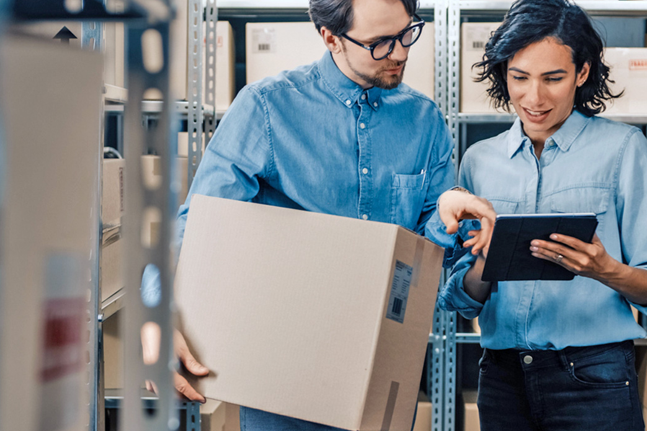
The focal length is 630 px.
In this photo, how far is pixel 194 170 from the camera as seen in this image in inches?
74.5

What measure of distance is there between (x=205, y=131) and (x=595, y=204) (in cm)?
126

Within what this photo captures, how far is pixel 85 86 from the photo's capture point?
0.31 meters

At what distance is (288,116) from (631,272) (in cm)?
68

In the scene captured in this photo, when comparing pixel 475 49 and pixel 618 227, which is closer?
pixel 618 227

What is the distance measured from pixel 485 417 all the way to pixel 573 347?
0.23 meters

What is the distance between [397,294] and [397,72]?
0.42 metres

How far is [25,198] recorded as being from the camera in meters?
0.28

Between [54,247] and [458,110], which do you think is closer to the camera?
[54,247]

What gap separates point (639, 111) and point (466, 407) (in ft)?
3.95

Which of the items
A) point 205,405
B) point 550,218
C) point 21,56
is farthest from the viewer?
point 205,405

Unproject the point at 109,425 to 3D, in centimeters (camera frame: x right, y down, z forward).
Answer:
(-73, 72, 218)

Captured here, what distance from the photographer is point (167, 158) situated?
36cm

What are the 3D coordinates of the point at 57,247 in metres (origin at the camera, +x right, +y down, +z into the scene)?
(-0.12, 0.01, 0.30)

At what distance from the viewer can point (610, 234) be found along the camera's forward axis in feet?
3.98

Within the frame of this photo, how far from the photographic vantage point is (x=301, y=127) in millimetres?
1076

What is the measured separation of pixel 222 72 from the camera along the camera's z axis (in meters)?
2.19

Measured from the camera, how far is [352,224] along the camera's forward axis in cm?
85

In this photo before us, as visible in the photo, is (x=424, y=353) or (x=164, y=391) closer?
(x=164, y=391)

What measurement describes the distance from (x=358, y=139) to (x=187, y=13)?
3.59 ft

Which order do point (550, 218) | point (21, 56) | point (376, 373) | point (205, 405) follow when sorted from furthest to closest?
point (205, 405)
point (550, 218)
point (376, 373)
point (21, 56)

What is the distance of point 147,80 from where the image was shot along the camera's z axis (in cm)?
37

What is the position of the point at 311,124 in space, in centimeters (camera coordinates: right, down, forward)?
(-2, -16, 108)
